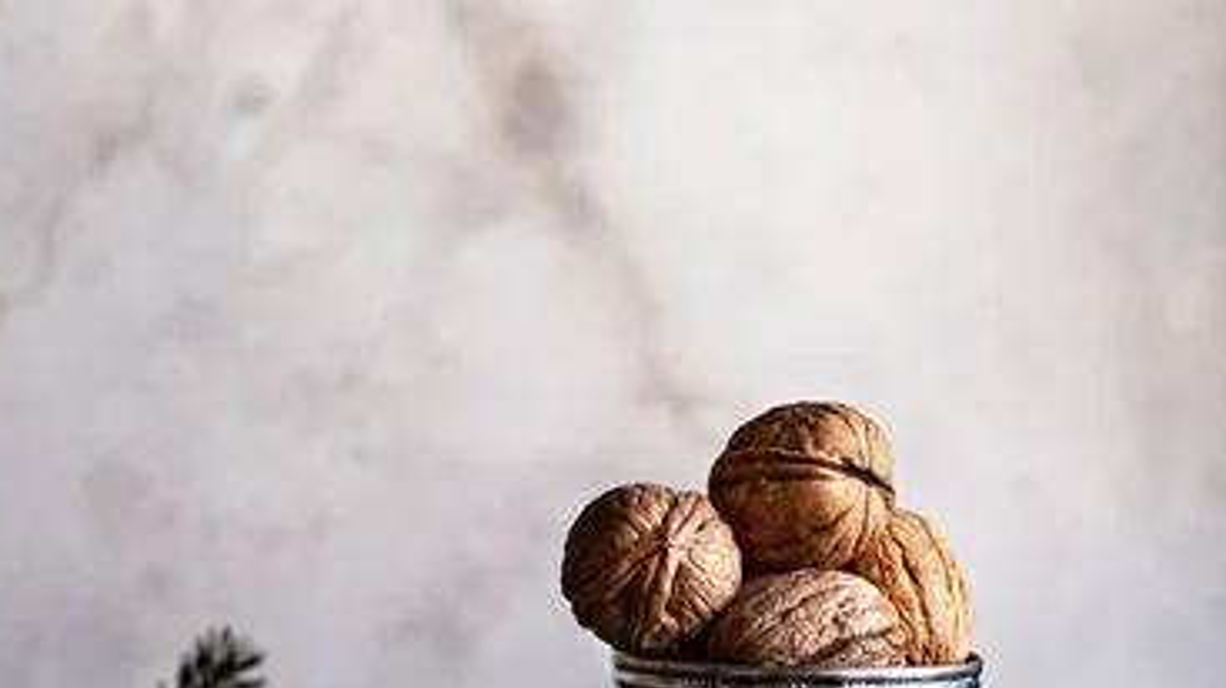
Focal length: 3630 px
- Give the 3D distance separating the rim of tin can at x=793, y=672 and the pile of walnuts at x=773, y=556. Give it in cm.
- Around 3.3 centimetres
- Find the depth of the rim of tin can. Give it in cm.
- Around 71.6 centimetres
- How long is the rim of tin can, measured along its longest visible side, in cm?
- Around 7.5 centimetres
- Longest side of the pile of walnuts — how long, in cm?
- Around 7.9 centimetres
